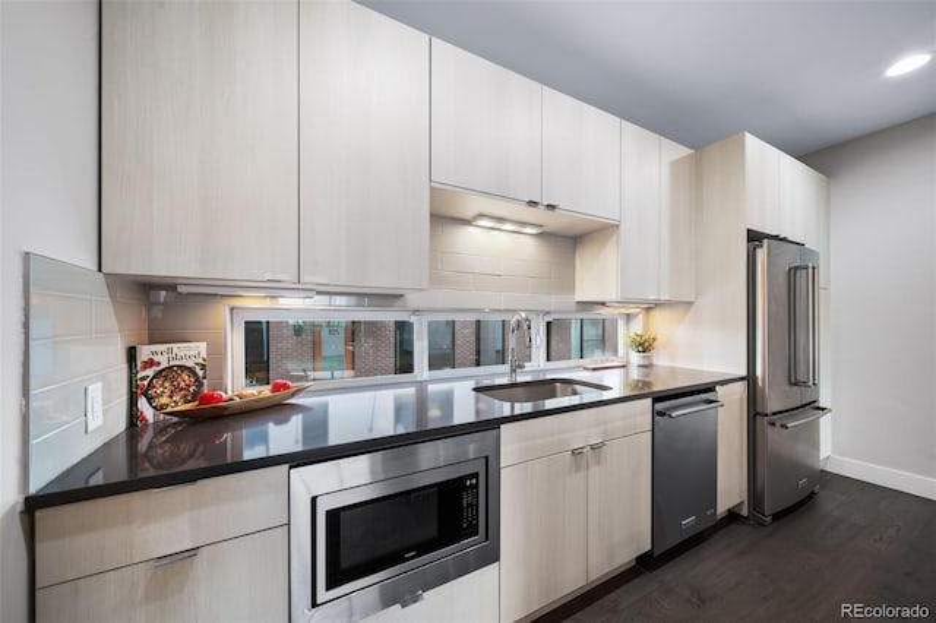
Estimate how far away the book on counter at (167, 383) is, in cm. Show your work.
Opposite edges: (148, 344), (148, 424)
True size: about 27.0 cm
Apparent size = 424 - 344 = 80 px
Focal length: about 370 px
Depth = focal length * true size / apparent size = 370 * 27.0 / 80 = 124.9 cm
